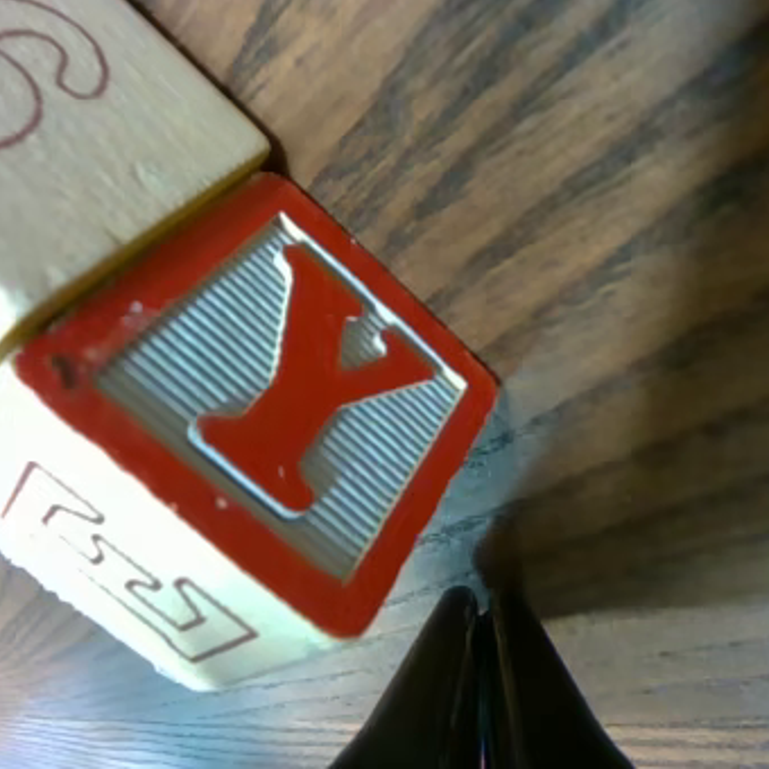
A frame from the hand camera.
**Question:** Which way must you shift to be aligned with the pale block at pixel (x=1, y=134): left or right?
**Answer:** Left

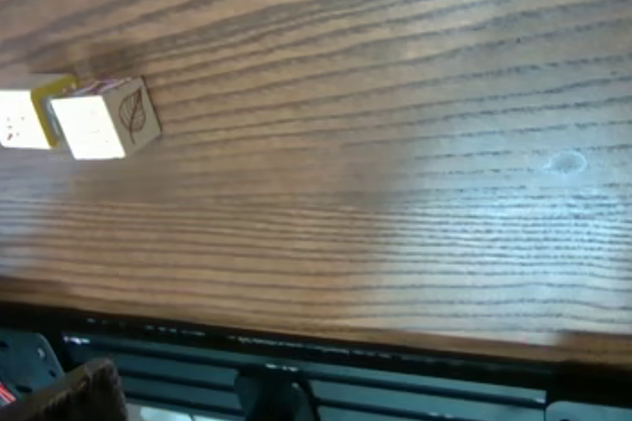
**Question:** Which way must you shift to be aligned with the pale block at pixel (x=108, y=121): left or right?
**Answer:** Left

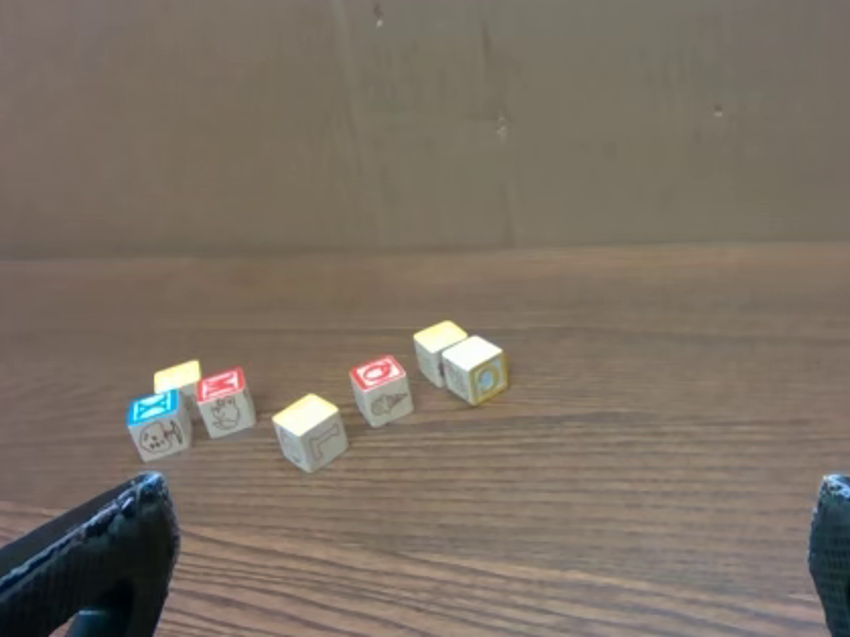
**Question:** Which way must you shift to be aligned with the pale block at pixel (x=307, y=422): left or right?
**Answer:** Left

